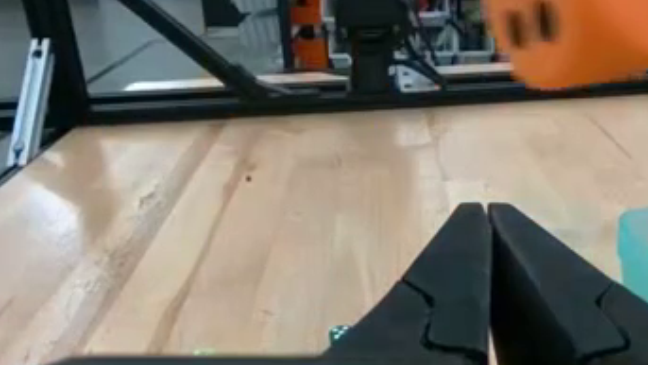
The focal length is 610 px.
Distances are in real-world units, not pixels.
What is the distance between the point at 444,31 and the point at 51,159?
1815mm

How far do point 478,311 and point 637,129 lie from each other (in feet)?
2.10

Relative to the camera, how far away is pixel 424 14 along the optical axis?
2.23 m

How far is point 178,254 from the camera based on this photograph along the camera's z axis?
1.588 feet

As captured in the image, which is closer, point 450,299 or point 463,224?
point 450,299

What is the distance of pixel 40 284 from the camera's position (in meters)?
0.47

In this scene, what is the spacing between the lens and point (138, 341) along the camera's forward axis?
397 mm

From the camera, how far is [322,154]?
24.95 inches

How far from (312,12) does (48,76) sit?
6.698 ft

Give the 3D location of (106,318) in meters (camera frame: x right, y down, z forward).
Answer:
(-0.134, 0.084, 0.421)

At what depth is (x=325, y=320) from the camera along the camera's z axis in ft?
1.29

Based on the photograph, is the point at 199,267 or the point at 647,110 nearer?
the point at 199,267

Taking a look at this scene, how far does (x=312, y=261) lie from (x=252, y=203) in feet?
0.38

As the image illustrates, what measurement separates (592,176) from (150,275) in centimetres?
37.3

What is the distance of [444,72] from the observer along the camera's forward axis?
796 millimetres

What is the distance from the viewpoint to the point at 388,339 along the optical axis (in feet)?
0.20

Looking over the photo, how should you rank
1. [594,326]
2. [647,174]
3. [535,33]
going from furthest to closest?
1. [647,174]
2. [535,33]
3. [594,326]

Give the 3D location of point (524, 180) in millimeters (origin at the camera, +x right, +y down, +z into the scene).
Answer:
(181, -1, 537)

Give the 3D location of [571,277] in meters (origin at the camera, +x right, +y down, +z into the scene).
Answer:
(0.030, 0.012, 0.072)

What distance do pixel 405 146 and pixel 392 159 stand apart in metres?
0.04

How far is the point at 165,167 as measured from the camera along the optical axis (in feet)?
2.10

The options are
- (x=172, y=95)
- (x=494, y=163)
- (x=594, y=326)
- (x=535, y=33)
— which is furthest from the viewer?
(x=172, y=95)

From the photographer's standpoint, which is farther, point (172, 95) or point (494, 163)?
point (172, 95)
